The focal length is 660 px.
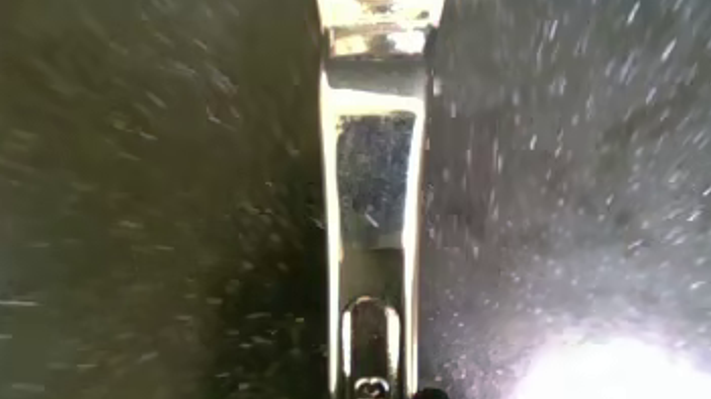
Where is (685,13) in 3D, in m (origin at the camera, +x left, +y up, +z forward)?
(-0.061, 0.035, 0.121)

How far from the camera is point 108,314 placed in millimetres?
121

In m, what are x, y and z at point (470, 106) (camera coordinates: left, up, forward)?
(-0.021, 0.017, 0.121)

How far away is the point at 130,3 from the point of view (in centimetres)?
12.2

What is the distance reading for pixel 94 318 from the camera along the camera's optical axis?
4.77 inches

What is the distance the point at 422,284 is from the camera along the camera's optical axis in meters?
0.121

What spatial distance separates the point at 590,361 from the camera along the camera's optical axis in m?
0.121

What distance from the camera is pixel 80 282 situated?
12.1cm

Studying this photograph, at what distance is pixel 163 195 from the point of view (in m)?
0.121

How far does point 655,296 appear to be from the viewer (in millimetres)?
121

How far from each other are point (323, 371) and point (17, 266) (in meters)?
0.060

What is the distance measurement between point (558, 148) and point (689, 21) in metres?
0.034

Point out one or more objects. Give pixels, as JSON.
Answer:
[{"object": "silver combination wrench", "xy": [373, 231]}]

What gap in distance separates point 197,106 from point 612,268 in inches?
3.24

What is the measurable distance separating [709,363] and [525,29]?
7.0cm
